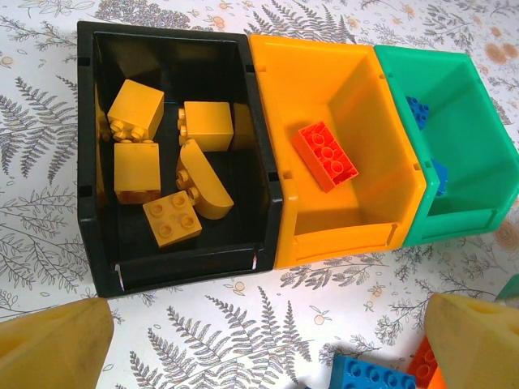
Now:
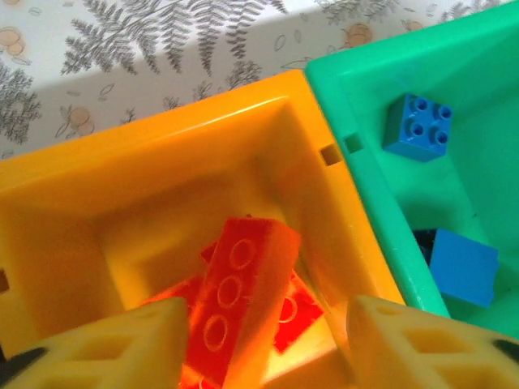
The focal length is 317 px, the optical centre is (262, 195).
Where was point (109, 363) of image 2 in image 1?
on the gripper
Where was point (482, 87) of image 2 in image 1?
[443, 95]
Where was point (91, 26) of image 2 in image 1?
[256, 27]
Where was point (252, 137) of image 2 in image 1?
[343, 74]
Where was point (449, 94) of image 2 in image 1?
[428, 100]
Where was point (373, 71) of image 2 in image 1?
[399, 57]
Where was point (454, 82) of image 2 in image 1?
[431, 93]
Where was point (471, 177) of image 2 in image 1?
[437, 147]
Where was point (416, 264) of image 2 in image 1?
[412, 121]
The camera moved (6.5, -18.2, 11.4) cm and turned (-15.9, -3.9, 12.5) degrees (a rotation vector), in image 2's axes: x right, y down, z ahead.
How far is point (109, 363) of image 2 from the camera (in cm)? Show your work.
In image 1: it moves with the camera, so can't triangulate
Depth: about 5.9 cm
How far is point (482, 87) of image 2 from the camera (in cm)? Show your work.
In image 1: (443, 95)
Lens distortion: small
With the camera's turn undone = (443, 95) rotated by (15.9, 3.9, -12.5) degrees = (464, -72)
Parallax in y = -72 - 87 = -159 px
Pixels from centre = -72 - 195 = -267 px
Depth = (focal length * move down - pixels from centre * move ahead) / parallax = (317 * (-18.2) - (-267) * 11.4) / (-159) = (-5769.4 - (-3043.8)) / (-159) = -2725.6 / (-159) = 17.1 cm
